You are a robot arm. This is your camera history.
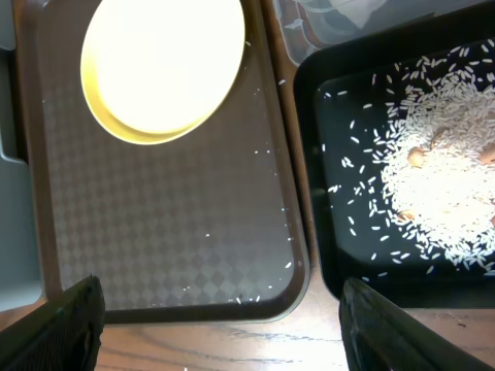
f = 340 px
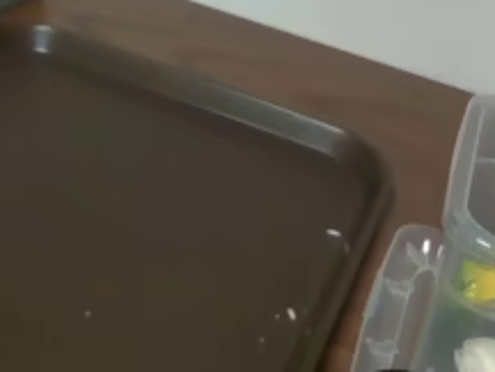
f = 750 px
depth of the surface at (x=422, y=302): 374 millimetres
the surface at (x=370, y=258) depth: 398 millimetres
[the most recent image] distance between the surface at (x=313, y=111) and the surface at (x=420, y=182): 96 millimetres
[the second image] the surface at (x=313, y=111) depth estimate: 519 millimetres
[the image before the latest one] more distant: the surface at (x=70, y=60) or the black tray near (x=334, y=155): The surface at (x=70, y=60)
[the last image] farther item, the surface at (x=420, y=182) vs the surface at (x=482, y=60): The surface at (x=482, y=60)
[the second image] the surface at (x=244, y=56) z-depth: 573 millimetres
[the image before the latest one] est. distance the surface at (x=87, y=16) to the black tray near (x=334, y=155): 318 millimetres
